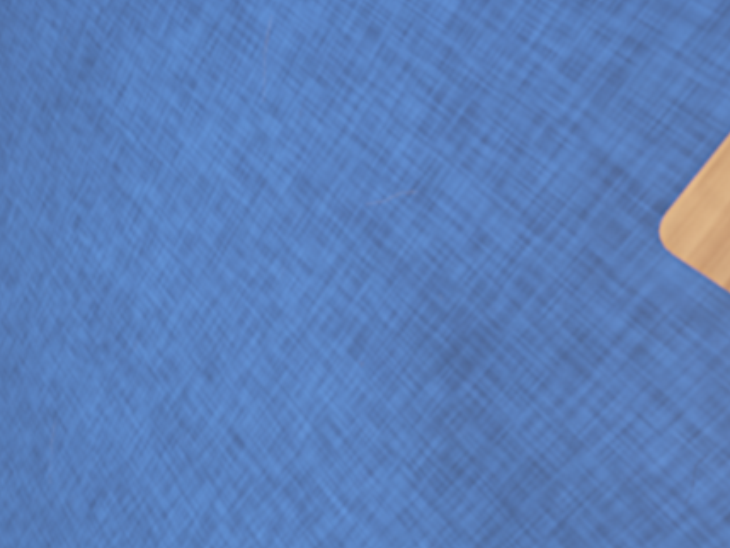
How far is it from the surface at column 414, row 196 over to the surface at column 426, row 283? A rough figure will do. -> 4 centimeters
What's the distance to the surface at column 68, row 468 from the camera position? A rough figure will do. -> 38 centimeters
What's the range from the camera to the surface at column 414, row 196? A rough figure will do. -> 25 centimeters
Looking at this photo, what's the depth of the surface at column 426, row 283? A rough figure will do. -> 25 centimeters
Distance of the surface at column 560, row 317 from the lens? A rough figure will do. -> 22 centimeters
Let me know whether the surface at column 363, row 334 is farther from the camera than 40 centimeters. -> No
